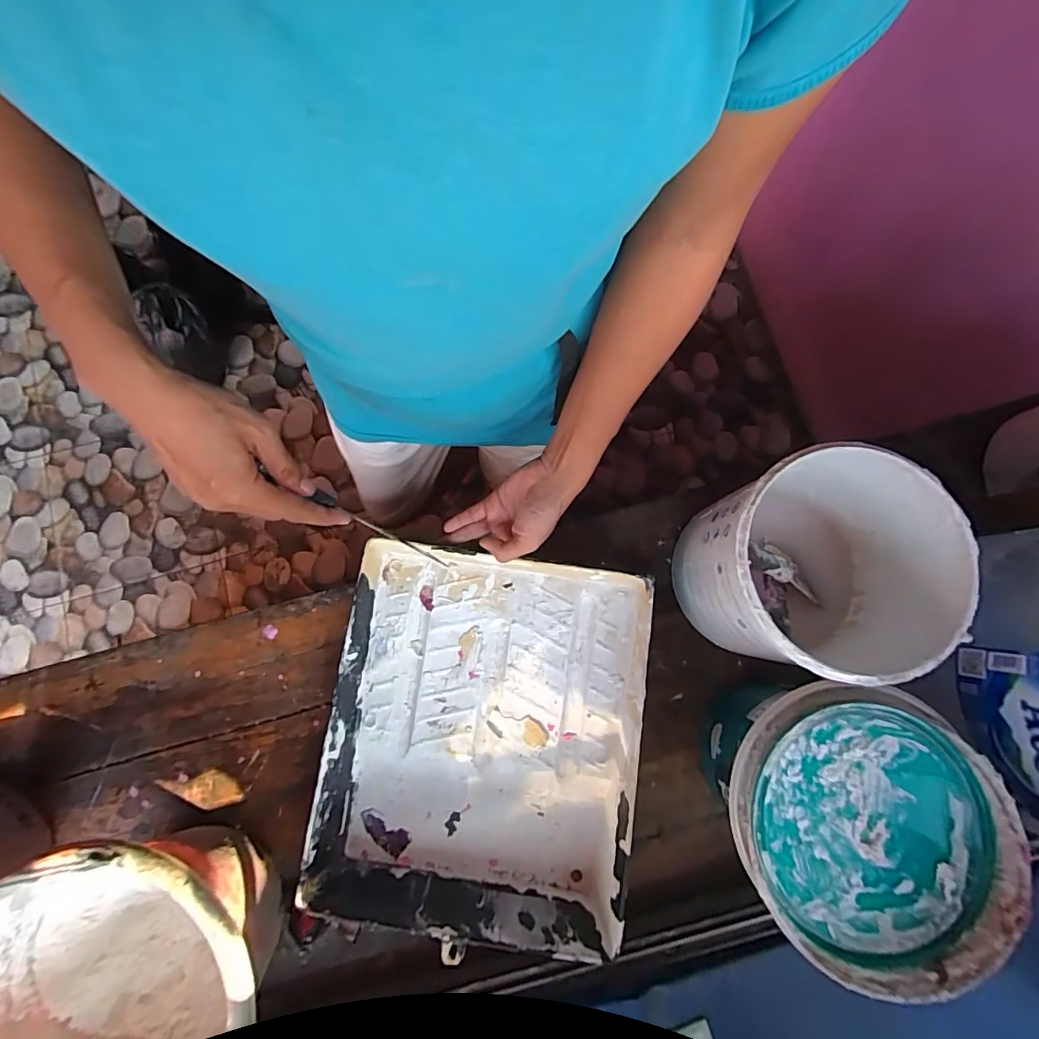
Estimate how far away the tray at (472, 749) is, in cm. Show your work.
Edges: (513, 561), (461, 945)
True size ≈ 38.5 cm
Apparent size = √((513 - 461)² + (945 - 561)²) = 388 px
Focal length ≈ 510 px
Distance = focal length × true size / apparent size = 510 × 38.5 / 388 = 50.6 cm
